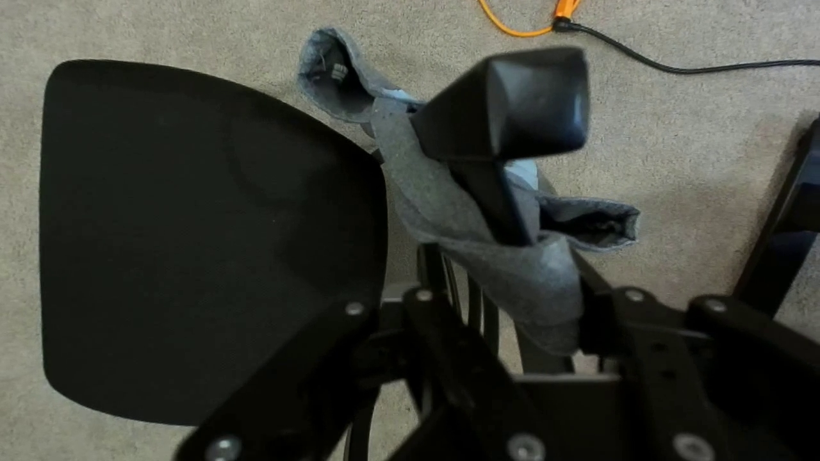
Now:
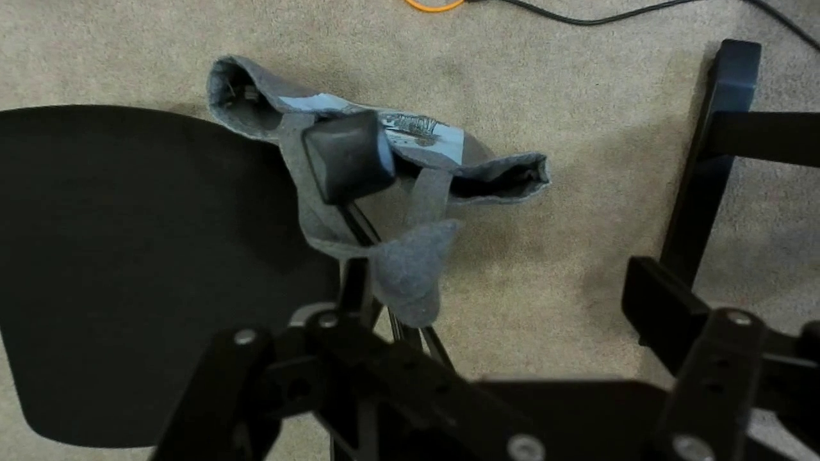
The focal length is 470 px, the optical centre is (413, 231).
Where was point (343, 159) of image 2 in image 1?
[532, 102]
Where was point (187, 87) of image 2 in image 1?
[261, 73]
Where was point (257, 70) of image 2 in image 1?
[355, 48]
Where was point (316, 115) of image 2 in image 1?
[409, 105]
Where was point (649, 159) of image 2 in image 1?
[720, 222]
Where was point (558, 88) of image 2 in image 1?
[633, 133]
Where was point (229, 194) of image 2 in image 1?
[290, 178]
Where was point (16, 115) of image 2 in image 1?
[101, 65]
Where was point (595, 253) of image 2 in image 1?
hidden
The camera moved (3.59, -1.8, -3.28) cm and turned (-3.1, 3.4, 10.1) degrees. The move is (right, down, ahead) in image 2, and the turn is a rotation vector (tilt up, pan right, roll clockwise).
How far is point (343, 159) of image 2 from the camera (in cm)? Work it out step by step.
In image 1: (532, 102)
Lens distortion: small
With the camera's turn undone = (532, 102) rotated by (3.1, -3.4, -10.1) degrees = (478, 59)
Parallax in x = 478 - 343 = 135 px
Pixels from centre = 478 - 413 = 65 px
Depth = (focal length * move right - pixels from centre * move ahead) / parallax = (470 * 3.59 - 65 * (-3.28)) / 135 = (1687.3 - (-213.2)) / 135 = 1900.5 / 135 = 14.1 cm
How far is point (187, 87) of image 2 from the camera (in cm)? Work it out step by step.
In image 1: (261, 73)
Lens distortion: small
With the camera's turn undone = (261, 73) rotated by (3.1, -3.4, -10.1) degrees = (198, 73)
Parallax in y = 73 - 87 = -14 px
Pixels from centre = 73 - 231 = -158 px
Depth = (focal length * move down - pixels from centre * move ahead) / parallax = (470 * (-1.8) - (-158) * (-3.28)) / (-14) = (-846 - 518.24) / (-14) = -1364.24 / (-14) = 97.4 cm
